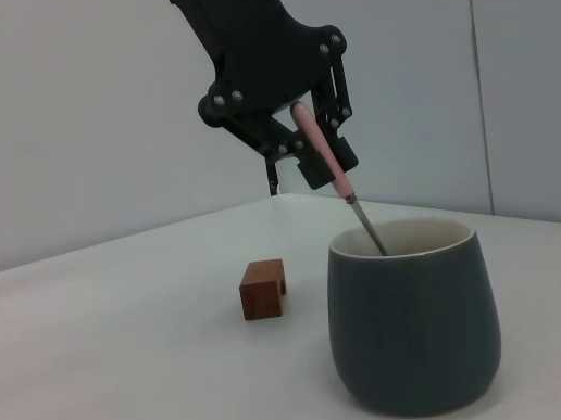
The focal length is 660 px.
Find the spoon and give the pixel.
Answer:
[332,158]

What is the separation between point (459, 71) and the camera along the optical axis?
2.332ft

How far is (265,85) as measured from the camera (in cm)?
36.8

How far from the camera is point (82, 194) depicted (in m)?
0.924

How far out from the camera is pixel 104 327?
1.929 feet

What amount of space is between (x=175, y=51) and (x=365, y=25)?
30.6 cm

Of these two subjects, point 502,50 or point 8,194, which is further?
point 8,194

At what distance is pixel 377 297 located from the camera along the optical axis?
13.67 inches

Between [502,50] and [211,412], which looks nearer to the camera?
[211,412]

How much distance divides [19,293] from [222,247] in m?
0.231

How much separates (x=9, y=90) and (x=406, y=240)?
0.640m

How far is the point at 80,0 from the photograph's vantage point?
889mm

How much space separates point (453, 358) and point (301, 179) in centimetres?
73.4

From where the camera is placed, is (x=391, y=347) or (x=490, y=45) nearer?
(x=391, y=347)

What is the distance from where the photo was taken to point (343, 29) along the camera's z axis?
33.38 inches

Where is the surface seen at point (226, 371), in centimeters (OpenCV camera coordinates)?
(-3.7, 11.1, 45.6)

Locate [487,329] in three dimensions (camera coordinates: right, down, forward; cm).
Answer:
(11.2, 6.5, 35.8)

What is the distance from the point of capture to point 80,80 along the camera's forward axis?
35.50 inches
